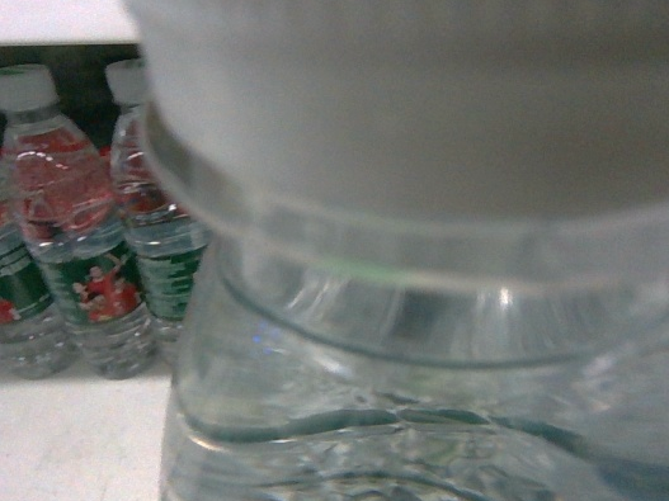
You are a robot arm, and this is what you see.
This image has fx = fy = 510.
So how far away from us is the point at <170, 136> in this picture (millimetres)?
295
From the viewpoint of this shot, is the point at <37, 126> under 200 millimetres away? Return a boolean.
False
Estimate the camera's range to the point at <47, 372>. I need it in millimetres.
386
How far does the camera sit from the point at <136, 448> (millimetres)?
333
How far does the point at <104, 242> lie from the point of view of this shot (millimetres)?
324
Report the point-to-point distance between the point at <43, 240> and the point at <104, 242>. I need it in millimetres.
35
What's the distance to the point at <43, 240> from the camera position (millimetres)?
312
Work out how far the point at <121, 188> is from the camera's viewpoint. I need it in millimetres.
307
